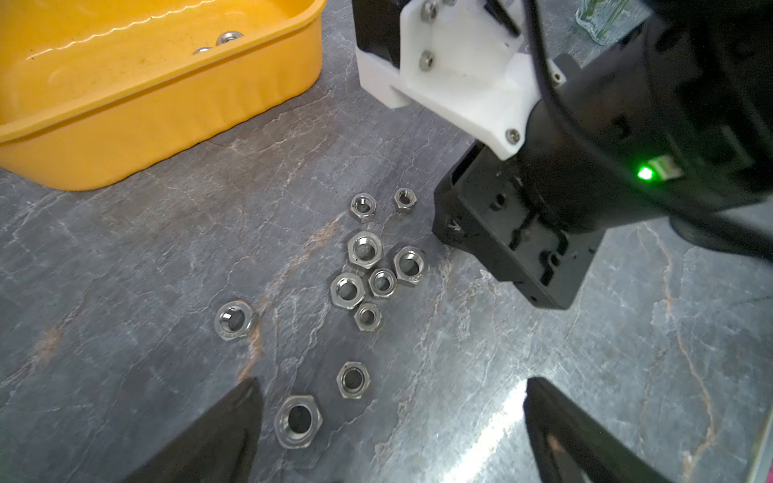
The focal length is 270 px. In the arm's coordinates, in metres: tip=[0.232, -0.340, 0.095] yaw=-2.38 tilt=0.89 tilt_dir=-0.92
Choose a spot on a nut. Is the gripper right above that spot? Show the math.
Nut: pixel (299, 416)
Going straight down, the gripper lands at: (373, 380)
Gap right in the picture ≈ -0.043 m
Gap up in the picture ≈ -0.017 m
Picture right, in the arm's axes = (cos(yaw), sin(yaw)) = (cos(-2.38), sin(-2.38)) = (-0.724, -0.690)
Picture up, in the arm's axes = (-sin(yaw), cos(yaw)) = (0.690, -0.724)
Move = gap right · picture right + gap up · picture up = -0.043 · (-0.724, -0.690) + (-0.017) · (0.690, -0.724) = (0.019, 0.042) m
Target = tip + move = (0.232, -0.340) + (0.019, 0.042) = (0.251, -0.298) m
Distance to move = √(0.019² + 0.042²) = 0.046 m
Lined up (within 0.02 m)? 0.046 ≥ 0.02, so no
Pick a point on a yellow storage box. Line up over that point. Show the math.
Yellow storage box: pixel (111, 96)
Going straight down, the gripper lands at: (373, 380)
Gap right in the picture ≈ -0.146 m
Gap up in the picture ≈ 0.131 m
Picture right, in the arm's axes = (cos(yaw), sin(yaw)) = (cos(-2.38), sin(-2.38)) = (-0.724, -0.690)
Picture up, in the arm's axes = (-sin(yaw), cos(yaw)) = (0.690, -0.724)
Move = gap right · picture right + gap up · picture up = -0.146 · (-0.724, -0.690) + 0.131 · (0.690, -0.724) = (0.196, 0.006) m
Target = tip + move = (0.232, -0.340) + (0.196, 0.006) = (0.428, -0.334) m
Distance to move = √(0.196² + 0.006²) = 0.196 m
Lined up to begin with (within 0.02 m)? 0.196 ≥ 0.02, so no
